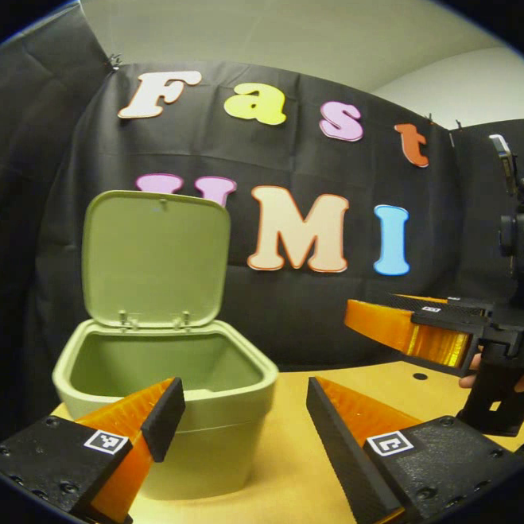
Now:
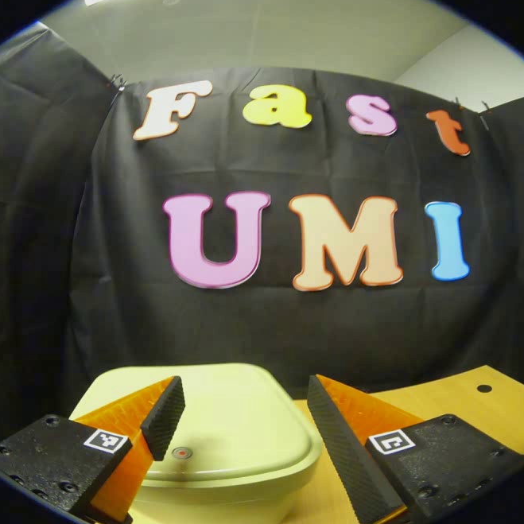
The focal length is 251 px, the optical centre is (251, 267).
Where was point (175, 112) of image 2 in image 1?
[162, 97]
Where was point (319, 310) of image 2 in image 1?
[268, 288]
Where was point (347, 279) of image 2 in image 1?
[296, 263]
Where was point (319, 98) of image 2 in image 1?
[296, 100]
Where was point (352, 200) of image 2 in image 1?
[309, 195]
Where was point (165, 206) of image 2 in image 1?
[138, 182]
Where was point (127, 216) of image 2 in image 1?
[100, 189]
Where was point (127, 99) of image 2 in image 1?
[119, 79]
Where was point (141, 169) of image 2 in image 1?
[121, 146]
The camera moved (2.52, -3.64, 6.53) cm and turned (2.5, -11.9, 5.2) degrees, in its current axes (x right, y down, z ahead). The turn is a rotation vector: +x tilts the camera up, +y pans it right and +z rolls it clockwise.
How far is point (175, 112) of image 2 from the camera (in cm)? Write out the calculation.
In image 1: (162, 97)
Lens distortion: too large to triangulate
Depth by eye ≈ 68.6 cm
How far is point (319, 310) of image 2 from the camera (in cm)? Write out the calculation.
In image 1: (268, 288)
Lens distortion: too large to triangulate
Depth by eye ≈ 65.2 cm
